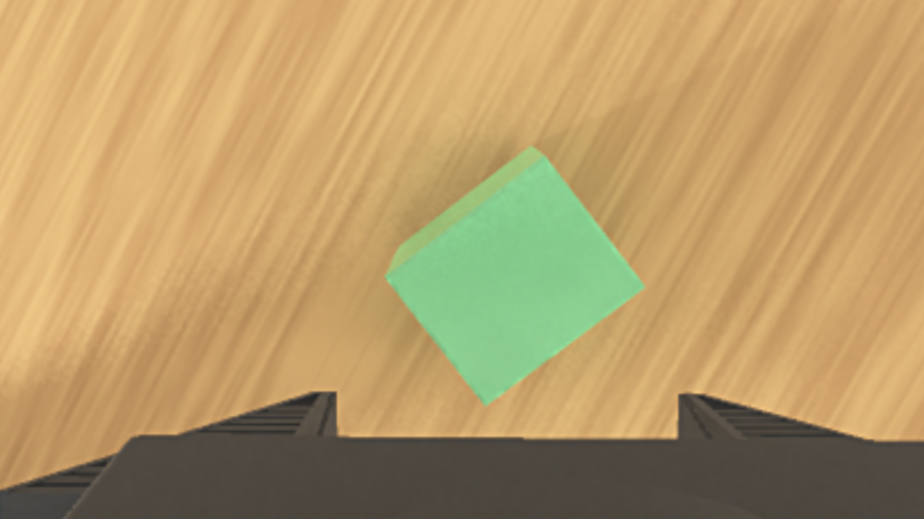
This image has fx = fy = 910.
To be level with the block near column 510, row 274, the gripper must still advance 10.0cm.
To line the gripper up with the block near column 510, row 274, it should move 0.7cm to the right and 0.2cm up.
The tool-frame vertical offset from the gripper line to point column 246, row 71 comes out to 5.9cm up.
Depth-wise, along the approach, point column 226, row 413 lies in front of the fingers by 15.7cm.
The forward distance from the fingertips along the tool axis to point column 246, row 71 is 16.5cm.
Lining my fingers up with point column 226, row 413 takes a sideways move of 9.3cm to the left.
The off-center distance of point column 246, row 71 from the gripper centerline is 8.5cm to the left.
